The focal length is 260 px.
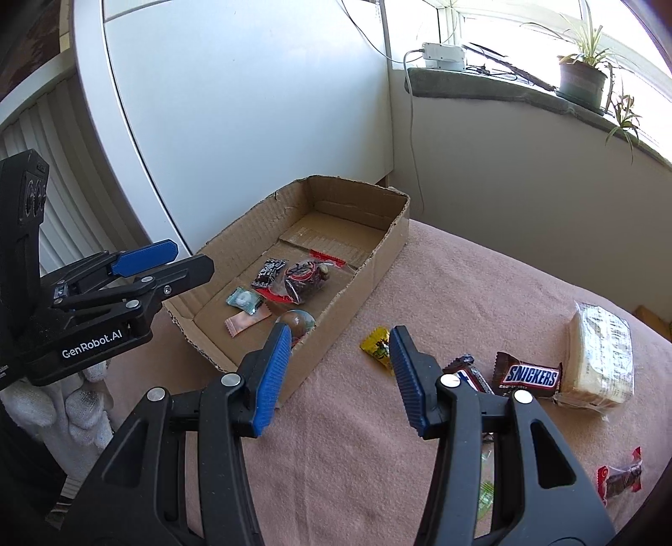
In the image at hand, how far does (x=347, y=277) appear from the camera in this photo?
11.30 inches

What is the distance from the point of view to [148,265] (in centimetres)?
16.4

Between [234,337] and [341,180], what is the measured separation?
23.6cm

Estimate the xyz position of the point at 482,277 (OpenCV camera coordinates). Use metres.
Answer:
(0.166, 0.014, 0.263)

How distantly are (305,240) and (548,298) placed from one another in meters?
0.32

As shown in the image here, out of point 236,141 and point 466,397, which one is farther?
point 236,141

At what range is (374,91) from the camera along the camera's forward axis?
53.5 cm

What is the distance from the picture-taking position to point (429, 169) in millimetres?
658

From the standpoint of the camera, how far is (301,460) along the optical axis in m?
0.16

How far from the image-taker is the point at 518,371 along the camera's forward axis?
6.45 inches

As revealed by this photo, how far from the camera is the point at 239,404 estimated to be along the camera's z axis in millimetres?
68

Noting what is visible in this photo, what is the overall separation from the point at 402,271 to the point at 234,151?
0.29 m

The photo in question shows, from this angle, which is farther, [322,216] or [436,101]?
[436,101]

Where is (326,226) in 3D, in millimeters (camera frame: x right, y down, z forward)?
(-14, -55, 359)

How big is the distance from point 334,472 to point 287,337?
133 millimetres

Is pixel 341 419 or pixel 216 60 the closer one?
pixel 341 419

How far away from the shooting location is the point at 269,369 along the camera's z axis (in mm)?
83

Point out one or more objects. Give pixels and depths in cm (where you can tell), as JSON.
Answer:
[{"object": "yellow candy", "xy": [377, 347], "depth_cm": 21.9}, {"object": "Snickers", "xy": [530, 375], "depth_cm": 15.7}, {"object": "white wafer pack", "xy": [601, 357]}, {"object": "dark bar", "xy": [471, 372], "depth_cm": 17.6}, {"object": "red-wrapped snack", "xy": [622, 479]}, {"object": "open cardboard box", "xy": [391, 248]}]
